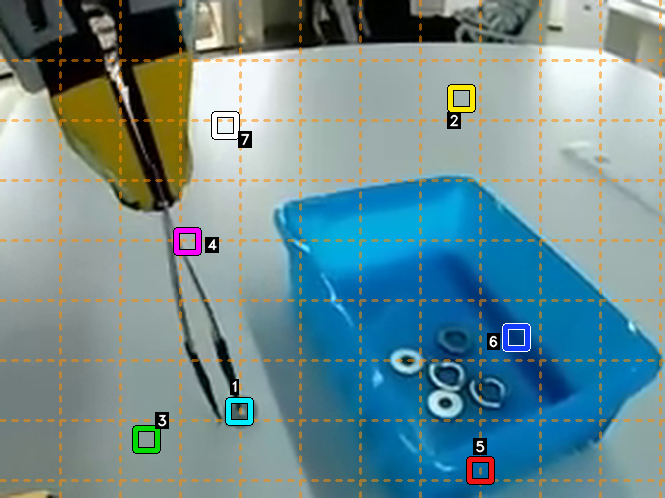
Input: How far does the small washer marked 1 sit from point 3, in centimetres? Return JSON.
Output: {"estimate_cm": 4.5}
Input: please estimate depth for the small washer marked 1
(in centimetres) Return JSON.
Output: {"estimate_cm": 21.5}
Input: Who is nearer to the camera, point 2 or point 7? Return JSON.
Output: {"estimate": "point 7"}
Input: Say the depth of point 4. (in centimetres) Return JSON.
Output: {"estimate_cm": 32.5}
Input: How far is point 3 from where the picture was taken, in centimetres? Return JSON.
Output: {"estimate_cm": 20.0}
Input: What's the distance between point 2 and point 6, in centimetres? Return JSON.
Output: {"estimate_cm": 40.8}
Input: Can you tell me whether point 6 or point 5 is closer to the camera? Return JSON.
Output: {"estimate": "point 5"}
